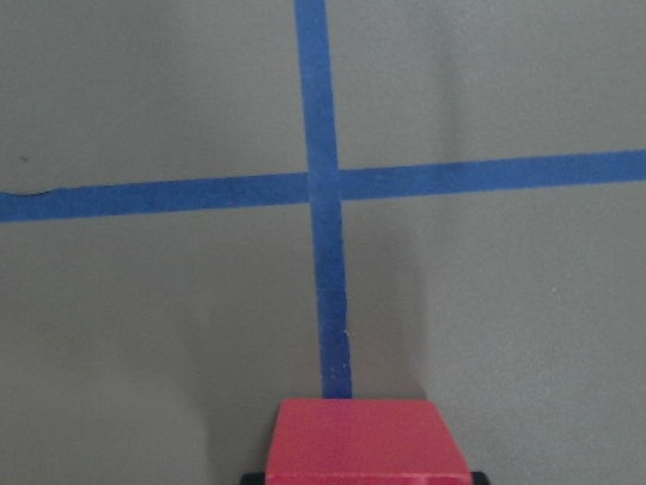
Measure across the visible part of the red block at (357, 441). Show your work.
True size ≈ 5.1 cm
Edges: (272, 441), (455, 441)
Size in the image = 455 − 272 = 183 px
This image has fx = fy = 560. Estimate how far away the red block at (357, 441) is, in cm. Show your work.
Depth = focal length × true size ÷ size in the image = 560 × 5.1 ÷ 183 = 15.6 cm
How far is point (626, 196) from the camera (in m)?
0.184
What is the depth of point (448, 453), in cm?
15.0
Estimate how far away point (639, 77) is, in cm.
18.2
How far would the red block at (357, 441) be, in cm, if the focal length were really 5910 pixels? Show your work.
Depth = focal length × true size ÷ size in the image = 5910 × 5.1 ÷ 183 = 164.7 cm
